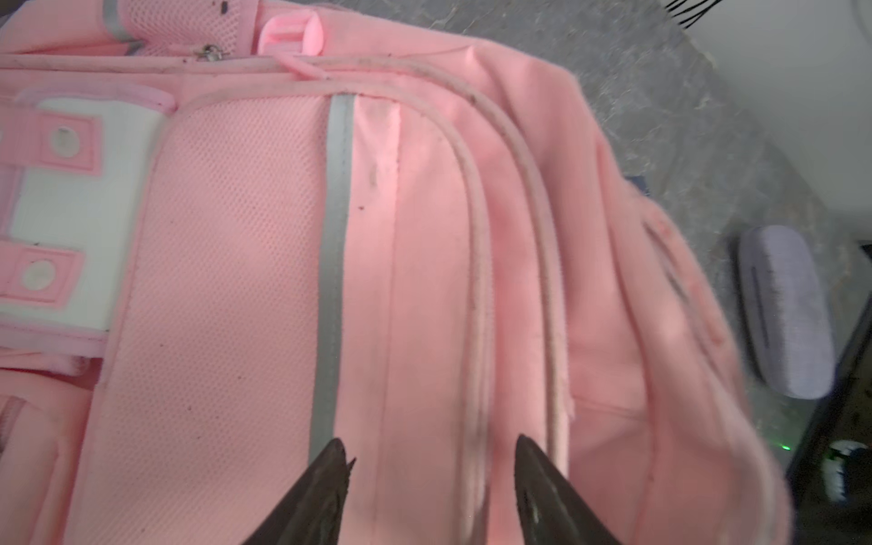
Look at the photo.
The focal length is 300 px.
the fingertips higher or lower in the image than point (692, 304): lower
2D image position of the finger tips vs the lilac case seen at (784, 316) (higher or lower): lower
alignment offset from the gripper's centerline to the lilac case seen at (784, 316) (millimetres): right: 332, down: 70
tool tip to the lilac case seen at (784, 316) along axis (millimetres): 173
